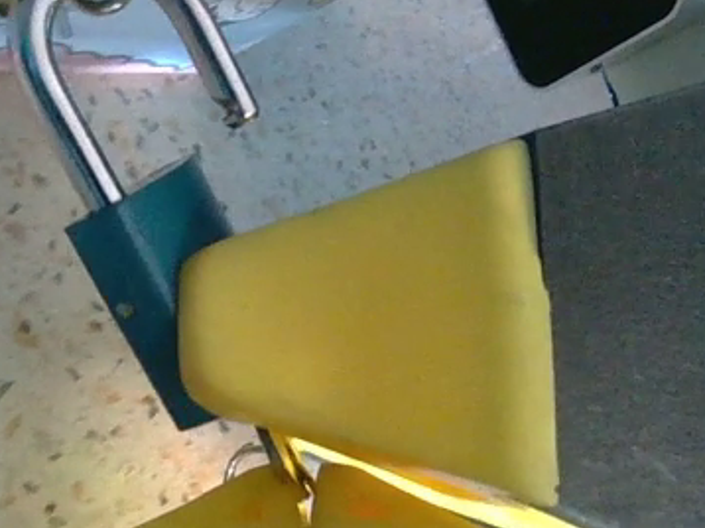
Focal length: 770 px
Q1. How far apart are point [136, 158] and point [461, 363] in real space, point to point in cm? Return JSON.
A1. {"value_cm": 8.2}

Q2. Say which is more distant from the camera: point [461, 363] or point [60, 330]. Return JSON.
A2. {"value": "point [60, 330]"}

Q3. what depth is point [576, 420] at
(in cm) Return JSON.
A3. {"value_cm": 7.5}

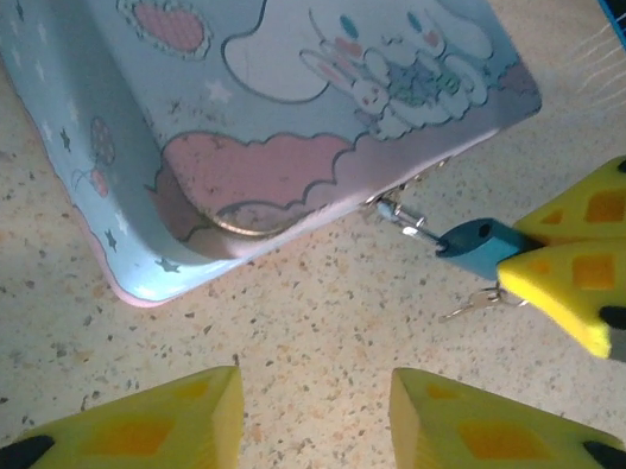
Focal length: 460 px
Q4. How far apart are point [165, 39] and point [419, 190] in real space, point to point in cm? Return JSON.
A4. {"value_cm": 17.6}

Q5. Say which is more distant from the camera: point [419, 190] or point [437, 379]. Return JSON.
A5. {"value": "point [419, 190]"}

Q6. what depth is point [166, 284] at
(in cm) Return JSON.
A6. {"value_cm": 11.9}

